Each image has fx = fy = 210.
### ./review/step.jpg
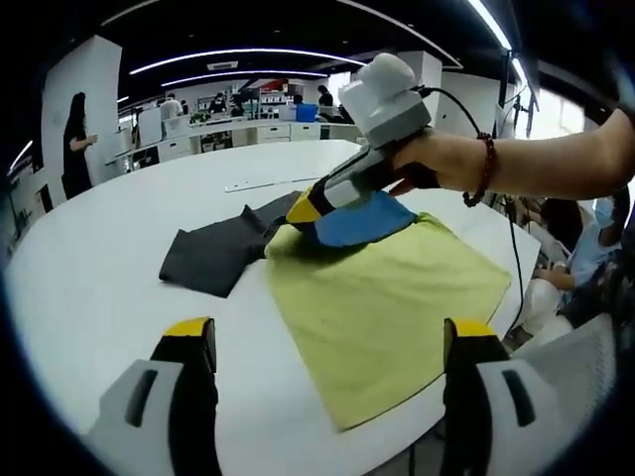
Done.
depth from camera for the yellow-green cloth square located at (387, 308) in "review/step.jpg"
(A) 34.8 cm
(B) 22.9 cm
B
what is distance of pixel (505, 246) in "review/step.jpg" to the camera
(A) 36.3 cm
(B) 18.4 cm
A
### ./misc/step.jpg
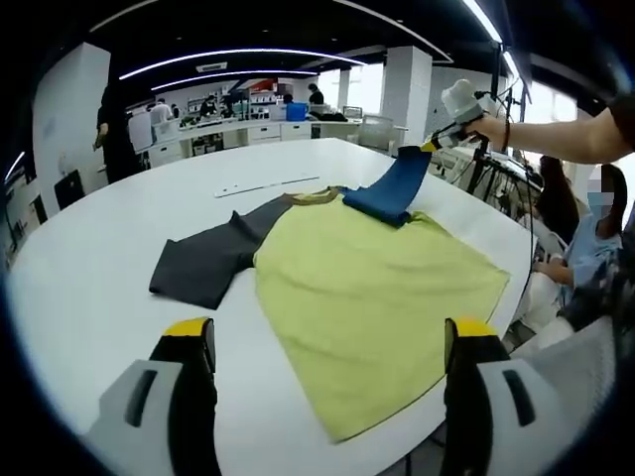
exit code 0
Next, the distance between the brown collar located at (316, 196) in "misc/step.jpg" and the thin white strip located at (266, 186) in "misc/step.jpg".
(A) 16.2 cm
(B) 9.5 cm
A
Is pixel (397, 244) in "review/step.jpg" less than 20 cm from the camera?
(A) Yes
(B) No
B
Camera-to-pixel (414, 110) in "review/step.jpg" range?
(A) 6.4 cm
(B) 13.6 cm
B
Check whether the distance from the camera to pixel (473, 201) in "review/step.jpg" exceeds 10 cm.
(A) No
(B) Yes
B
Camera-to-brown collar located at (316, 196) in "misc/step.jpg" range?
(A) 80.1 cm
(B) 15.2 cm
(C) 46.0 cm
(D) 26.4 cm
C
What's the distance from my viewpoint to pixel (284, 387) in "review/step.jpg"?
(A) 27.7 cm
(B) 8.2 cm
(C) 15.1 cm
C
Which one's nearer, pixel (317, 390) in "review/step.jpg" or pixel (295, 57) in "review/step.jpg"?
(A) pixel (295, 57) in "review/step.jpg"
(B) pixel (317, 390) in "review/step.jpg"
B
